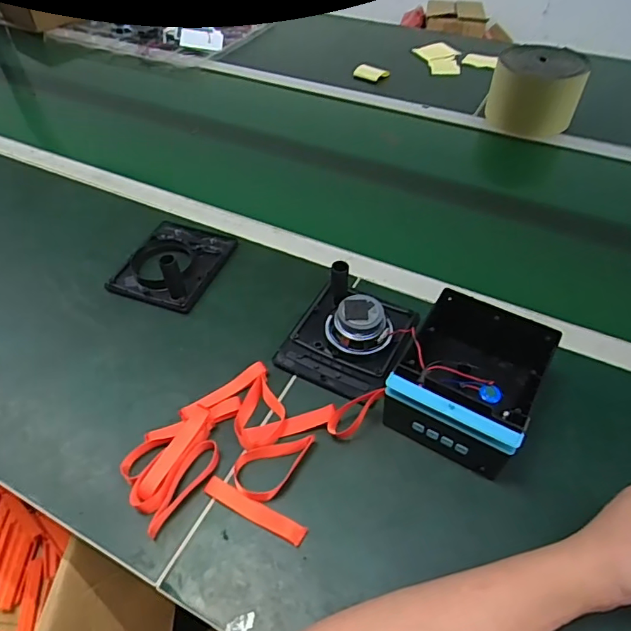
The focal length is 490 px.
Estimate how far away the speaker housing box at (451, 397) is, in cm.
48.4
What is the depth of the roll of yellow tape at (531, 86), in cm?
87.0
